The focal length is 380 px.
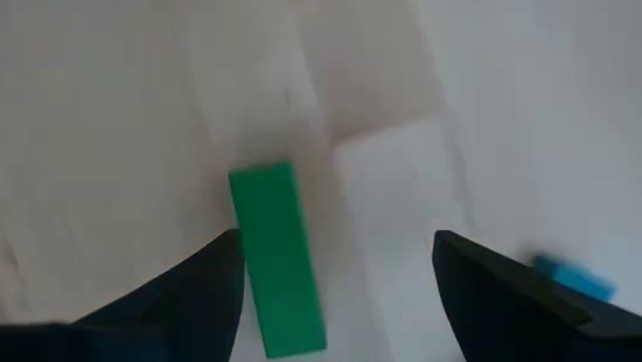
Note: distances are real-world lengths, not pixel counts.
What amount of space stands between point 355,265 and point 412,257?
0.024 meters

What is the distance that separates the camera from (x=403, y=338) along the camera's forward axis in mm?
158

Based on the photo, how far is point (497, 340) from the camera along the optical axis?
0.254ft

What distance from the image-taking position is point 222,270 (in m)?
0.080

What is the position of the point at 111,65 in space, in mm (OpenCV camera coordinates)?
(-84, -46, 149)

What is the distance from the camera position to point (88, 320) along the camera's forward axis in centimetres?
5.9

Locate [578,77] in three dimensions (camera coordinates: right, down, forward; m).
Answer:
(0.101, -0.041, 0.151)

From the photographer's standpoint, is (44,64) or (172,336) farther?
(44,64)

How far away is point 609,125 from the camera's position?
15.3 cm

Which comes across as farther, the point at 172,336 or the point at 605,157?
the point at 605,157

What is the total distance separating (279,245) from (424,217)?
60 mm

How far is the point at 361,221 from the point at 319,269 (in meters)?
0.026

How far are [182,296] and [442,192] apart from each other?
116mm

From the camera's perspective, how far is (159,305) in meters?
0.063

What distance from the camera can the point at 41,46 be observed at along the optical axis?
14.9 cm

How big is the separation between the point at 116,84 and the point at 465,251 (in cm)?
14.2

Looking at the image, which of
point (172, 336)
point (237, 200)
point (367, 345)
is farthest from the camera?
point (367, 345)

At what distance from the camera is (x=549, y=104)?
0.152 metres

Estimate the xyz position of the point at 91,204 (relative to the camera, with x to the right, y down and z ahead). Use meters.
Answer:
(-0.095, 0.010, 0.153)

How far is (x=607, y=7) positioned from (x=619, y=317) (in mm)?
141

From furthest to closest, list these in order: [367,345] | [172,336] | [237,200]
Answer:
1. [367,345]
2. [237,200]
3. [172,336]

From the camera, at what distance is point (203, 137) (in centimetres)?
15.2
